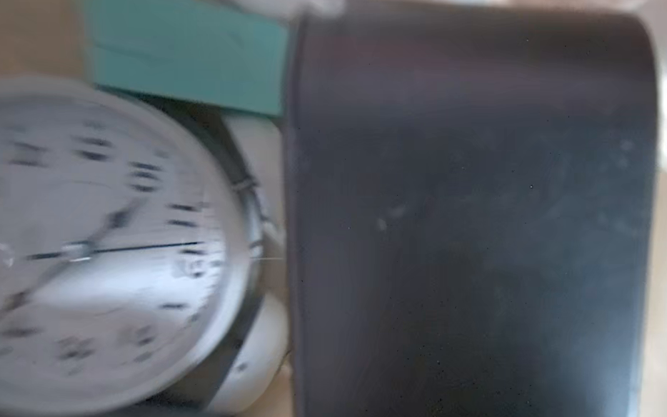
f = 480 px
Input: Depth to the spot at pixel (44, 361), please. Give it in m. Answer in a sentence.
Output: The estimated depth of the spot at pixel (44, 361) from the camera is 0.187 metres.
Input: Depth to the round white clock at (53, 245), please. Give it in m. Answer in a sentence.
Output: The estimated depth of the round white clock at (53, 245) from the camera is 0.189 metres.
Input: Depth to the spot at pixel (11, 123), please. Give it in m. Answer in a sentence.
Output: The estimated depth of the spot at pixel (11, 123) from the camera is 0.187 metres.
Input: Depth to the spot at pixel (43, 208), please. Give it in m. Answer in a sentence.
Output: The estimated depth of the spot at pixel (43, 208) from the camera is 0.188 metres.
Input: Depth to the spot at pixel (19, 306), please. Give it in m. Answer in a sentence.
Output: The estimated depth of the spot at pixel (19, 306) from the camera is 0.187 metres.
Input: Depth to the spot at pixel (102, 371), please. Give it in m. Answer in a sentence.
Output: The estimated depth of the spot at pixel (102, 371) from the camera is 0.190 metres.
